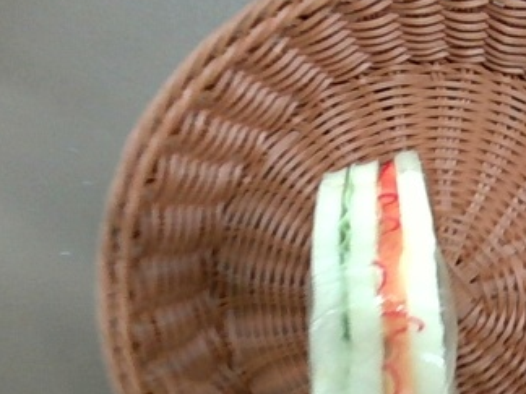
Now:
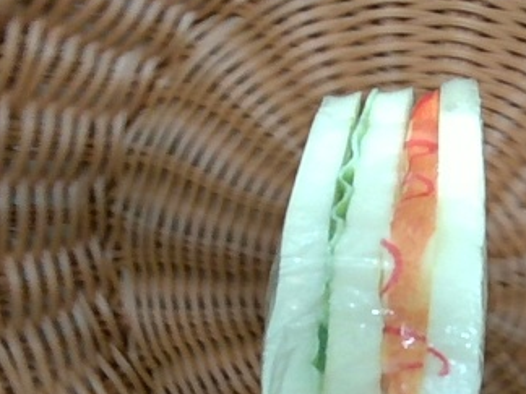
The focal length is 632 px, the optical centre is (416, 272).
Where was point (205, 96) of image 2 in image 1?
[278, 187]
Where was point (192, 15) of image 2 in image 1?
[265, 133]
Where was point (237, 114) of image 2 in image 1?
[302, 197]
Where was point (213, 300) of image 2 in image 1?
[293, 327]
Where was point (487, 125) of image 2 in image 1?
[473, 189]
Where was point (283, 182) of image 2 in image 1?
hidden
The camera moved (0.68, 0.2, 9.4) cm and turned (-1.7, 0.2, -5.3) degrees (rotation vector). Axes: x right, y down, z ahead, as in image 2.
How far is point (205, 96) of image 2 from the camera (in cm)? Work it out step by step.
Match in image 1: (278, 187)
Lens distortion: small
With the camera's turn undone = (278, 187) rotated by (1.7, -0.2, 5.3) degrees = (284, 155)
Parallax in x = 284 - 205 = 79 px
Pixels from centre = 284 - 416 = -132 px
Depth = (focal length * move right - pixels from centre * move ahead) / parallax = (632 * 0.68 - (-132) * 9.4) / 79 = (429.76 - (-1240.8)) / 79 = 1670.56 / 79 = 21.1 cm
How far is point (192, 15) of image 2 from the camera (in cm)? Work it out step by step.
Match in image 1: (265, 133)
Lens distortion: small
With the camera's turn undone = (265, 133) rotated by (1.7, -0.2, 5.3) degrees = (276, 99)
Parallax in x = 276 - 192 = 84 px
Pixels from centre = 276 - 416 = -140 px
Depth = (focal length * move right - pixels from centre * move ahead) / parallax = (632 * 0.68 - (-140) * 9.4) / 84 = (429.76 - (-1316)) / 84 = 1745.76 / 84 = 20.8 cm
